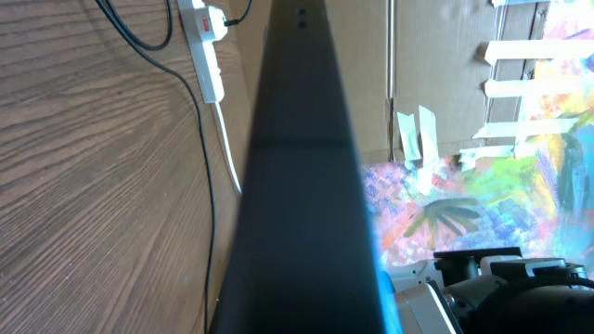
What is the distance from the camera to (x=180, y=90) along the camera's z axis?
0.436 meters

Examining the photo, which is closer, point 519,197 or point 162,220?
point 162,220

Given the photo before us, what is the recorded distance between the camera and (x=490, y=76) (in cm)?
91.2

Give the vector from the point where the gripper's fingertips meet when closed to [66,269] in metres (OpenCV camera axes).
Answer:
(-0.163, 0.039, 0.116)

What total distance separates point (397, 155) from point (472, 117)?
0.865 feet

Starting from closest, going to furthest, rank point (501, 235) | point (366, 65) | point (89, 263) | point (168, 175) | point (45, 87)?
point (45, 87), point (89, 263), point (168, 175), point (366, 65), point (501, 235)

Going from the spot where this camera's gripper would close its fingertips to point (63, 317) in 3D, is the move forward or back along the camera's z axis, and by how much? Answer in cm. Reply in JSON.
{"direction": "forward", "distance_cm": 11.0}

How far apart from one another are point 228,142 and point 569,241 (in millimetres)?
1408

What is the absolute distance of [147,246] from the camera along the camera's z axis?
12.33 inches

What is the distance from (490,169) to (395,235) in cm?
41.7

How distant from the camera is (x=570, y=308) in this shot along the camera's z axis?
0.536 ft

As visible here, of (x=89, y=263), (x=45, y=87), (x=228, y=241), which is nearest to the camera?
(x=45, y=87)

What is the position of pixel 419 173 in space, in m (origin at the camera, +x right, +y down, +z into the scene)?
(0.435, 0.020, 1.072)

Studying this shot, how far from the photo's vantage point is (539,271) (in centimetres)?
23.9

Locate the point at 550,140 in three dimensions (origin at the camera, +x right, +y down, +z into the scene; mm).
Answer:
(864, -92, 1019)

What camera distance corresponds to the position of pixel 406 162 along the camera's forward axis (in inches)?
41.36

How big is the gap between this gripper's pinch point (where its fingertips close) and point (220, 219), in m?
0.477

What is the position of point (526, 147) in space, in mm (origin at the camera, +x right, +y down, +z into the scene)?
(788, -67, 1028)

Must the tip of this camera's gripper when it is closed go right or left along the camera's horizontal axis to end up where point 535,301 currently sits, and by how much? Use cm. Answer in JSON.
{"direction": "right", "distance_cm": 14.5}

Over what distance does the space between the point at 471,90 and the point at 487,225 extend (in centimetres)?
56.6

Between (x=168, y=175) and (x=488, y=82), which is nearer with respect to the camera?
(x=168, y=175)

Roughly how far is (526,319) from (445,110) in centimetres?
89.3

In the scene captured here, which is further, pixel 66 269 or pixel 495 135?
pixel 495 135

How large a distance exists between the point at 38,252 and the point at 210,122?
37.9 centimetres

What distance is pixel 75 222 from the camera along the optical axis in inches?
8.84

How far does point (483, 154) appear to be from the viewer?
1.031 meters

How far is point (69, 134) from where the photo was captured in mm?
228
